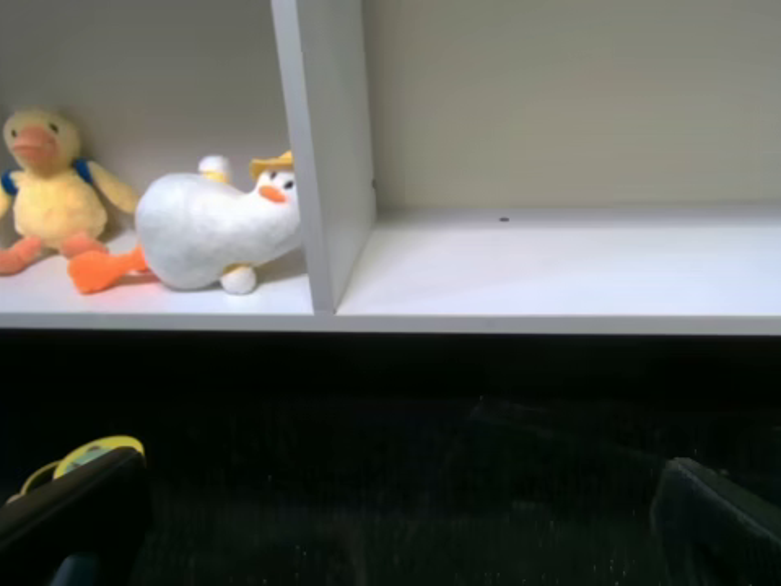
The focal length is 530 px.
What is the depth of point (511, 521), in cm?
28.7
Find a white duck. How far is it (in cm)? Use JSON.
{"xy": [215, 230], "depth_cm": 33.2}
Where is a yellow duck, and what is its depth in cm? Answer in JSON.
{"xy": [59, 210], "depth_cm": 41.0}
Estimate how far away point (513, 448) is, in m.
0.333
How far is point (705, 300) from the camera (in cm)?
31.0
